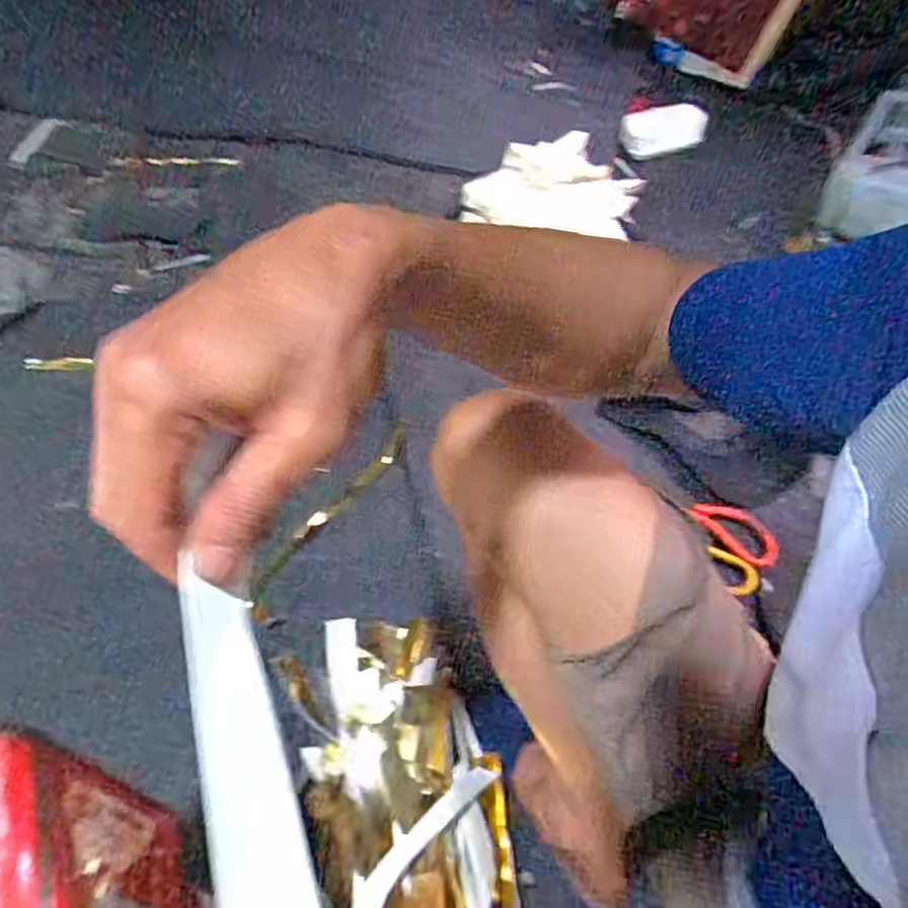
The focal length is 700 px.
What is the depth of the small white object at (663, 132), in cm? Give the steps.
Opposite edges: (618, 141), (708, 119)
Actual size ≈ 15.7 cm
Apparent size = √((708 - 618)² + (141 - 119)²) = 93 px
Distance from the camera = focal length × actual size / apparent size = 700 × 15.7 / 93 = 118.2 cm
